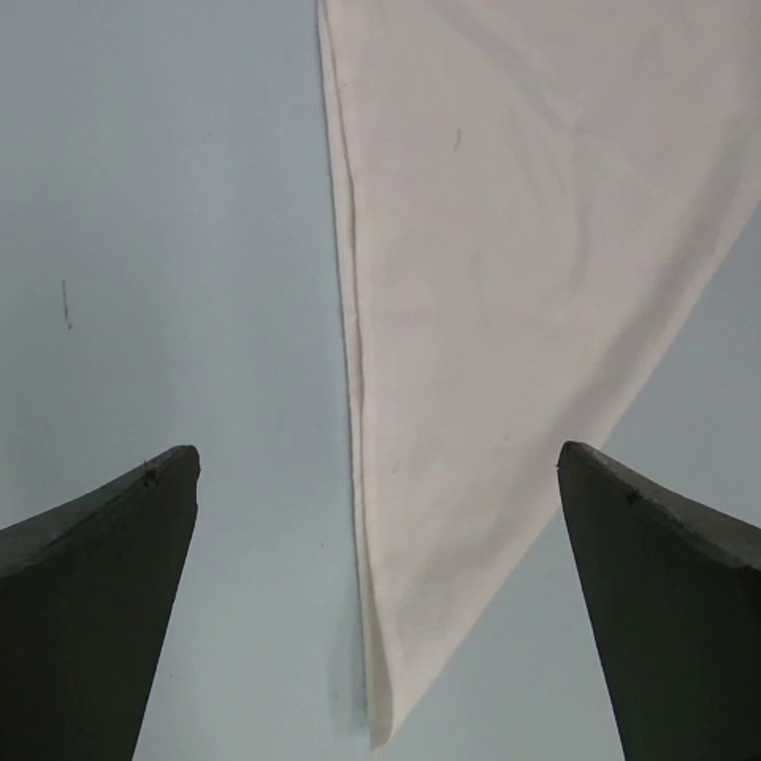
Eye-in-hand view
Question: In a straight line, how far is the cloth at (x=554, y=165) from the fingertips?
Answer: 31.6 cm

